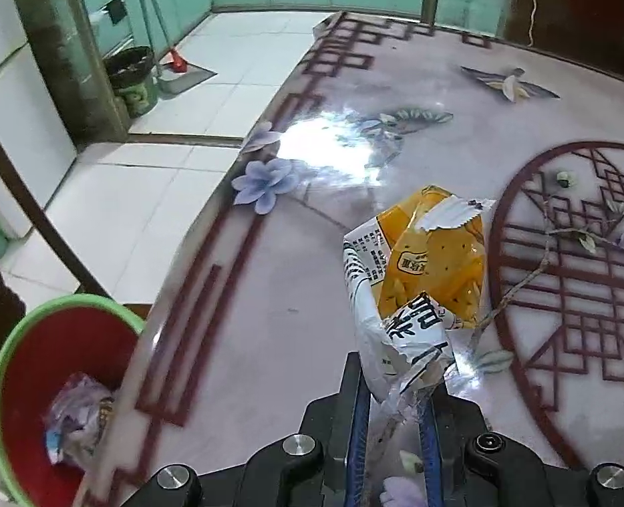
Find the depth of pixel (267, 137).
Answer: The camera is 39.7cm from pixel (267, 137).
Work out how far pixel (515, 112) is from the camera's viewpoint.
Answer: Somewhere near 40.8cm.
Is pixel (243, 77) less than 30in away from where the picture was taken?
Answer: no
